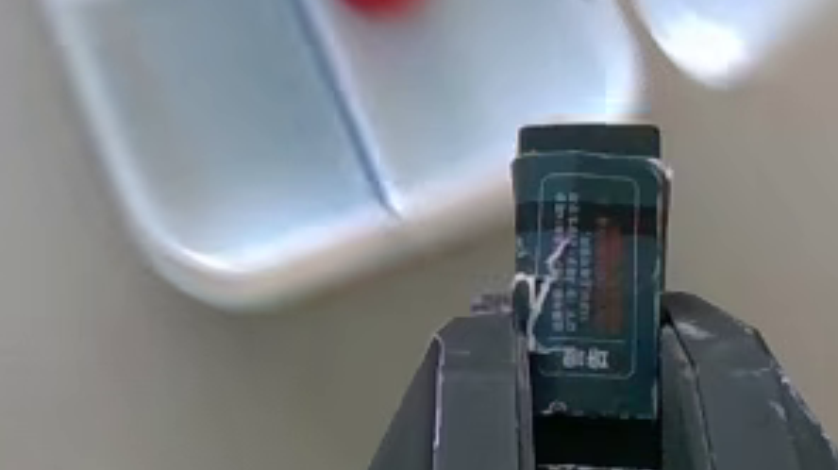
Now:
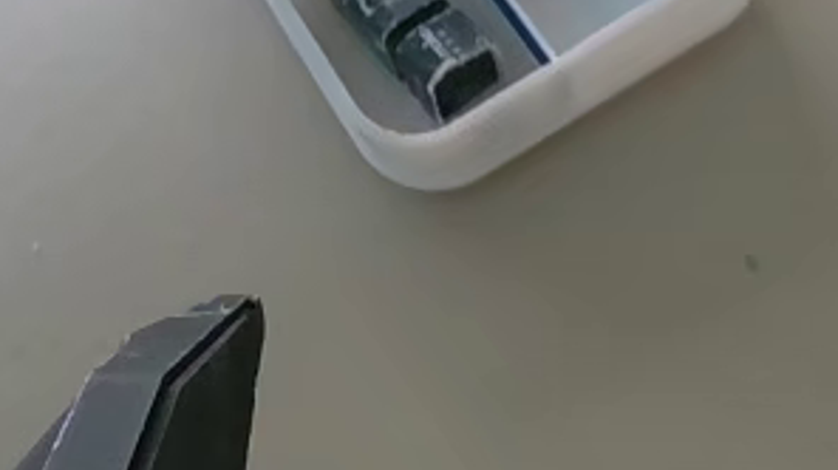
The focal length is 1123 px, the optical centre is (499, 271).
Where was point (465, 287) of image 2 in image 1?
[235, 431]
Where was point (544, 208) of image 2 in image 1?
[342, 353]
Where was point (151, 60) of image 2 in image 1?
out of view
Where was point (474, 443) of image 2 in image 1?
out of view
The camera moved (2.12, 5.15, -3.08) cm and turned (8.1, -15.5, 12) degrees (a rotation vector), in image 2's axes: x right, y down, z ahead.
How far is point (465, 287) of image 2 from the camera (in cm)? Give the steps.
Match in image 1: (235, 431)
Lens distortion: small
Corrected for the turn = (235, 431) rotated by (-8.1, 15.5, -12) degrees = (594, 612)
Disparity in y = 612 − 287 = 325 px
Pixels from centre = 612 − 271 = 341 px
Depth = (focal length × move down − pixels from centre × move ahead) ÷ disparity = (1123 × 5.15 − 341 × (-3.08)) ÷ 325 = (5783.45 − (-1050.28)) ÷ 325 = 6833.73 ÷ 325 = 21.0 cm
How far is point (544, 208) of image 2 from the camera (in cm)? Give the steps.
Match in image 1: (342, 353)
Lens distortion: small
Corrected for the turn = (342, 353) rotated by (-8.1, 15.5, -12) degrees = (684, 515)
Disparity in y = 515 − 208 = 307 px
Pixels from centre = 515 − 271 = 244 px
Depth = (focal length × move down − pixels from centre × move ahead) ÷ disparity = (1123 × 5.15 − 244 × (-3.08)) ÷ 307 = (5783.45 − (-751.52)) ÷ 307 = 6534.97 ÷ 307 = 21.3 cm
